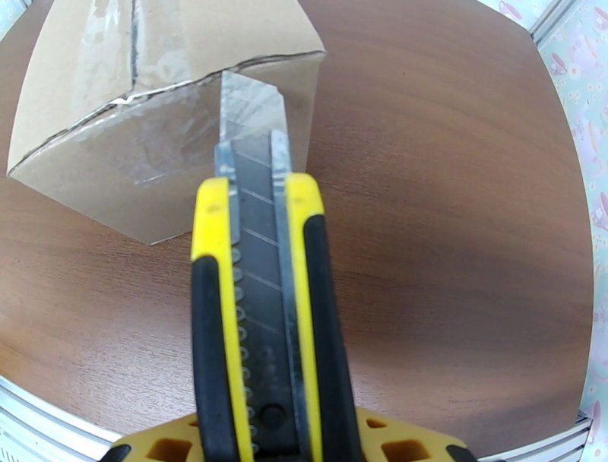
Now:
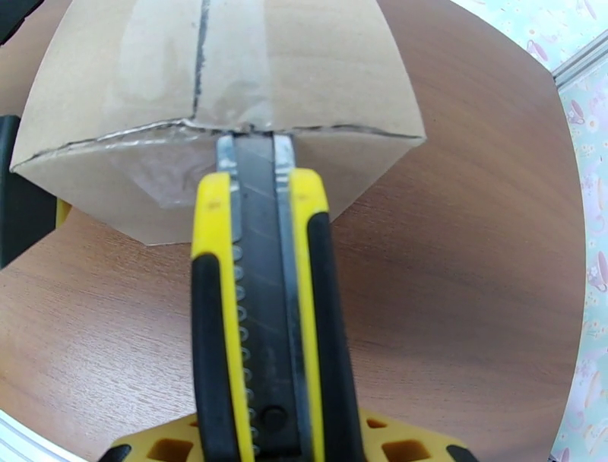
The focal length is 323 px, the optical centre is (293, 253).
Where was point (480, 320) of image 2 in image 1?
[476, 249]
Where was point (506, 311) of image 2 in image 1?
[503, 242]
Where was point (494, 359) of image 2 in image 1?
[498, 292]
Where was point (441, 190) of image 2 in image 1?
[415, 128]
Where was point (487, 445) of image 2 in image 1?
[507, 391]
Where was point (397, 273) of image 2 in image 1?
[378, 202]
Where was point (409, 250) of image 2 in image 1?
[388, 181]
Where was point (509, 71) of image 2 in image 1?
[479, 28]
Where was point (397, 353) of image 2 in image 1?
[388, 281]
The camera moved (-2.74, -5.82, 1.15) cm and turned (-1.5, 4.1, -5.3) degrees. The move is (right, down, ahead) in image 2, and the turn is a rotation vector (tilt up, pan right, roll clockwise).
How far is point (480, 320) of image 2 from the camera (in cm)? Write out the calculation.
In image 1: (476, 249)
Lens distortion: too large to triangulate
Depth by eye ≈ 25.6 cm
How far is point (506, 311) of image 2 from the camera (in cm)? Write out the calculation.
In image 1: (503, 242)
Lens distortion: too large to triangulate
Depth by eye ≈ 26.3 cm
